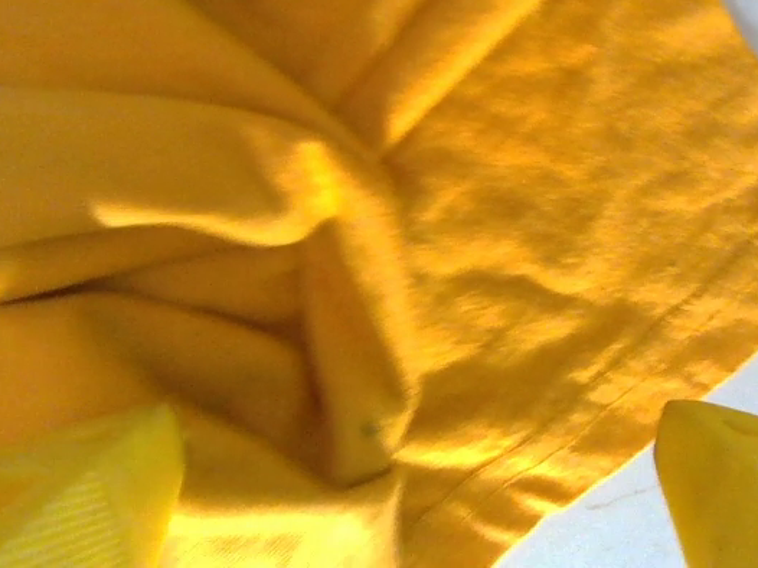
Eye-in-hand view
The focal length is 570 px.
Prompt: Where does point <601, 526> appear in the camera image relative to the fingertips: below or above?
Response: below

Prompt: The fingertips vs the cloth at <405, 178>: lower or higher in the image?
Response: lower

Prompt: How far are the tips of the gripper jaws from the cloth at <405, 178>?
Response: around 5.9 centimeters

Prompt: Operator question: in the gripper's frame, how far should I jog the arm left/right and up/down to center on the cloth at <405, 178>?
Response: left by 0.3 centimeters, up by 2.4 centimeters

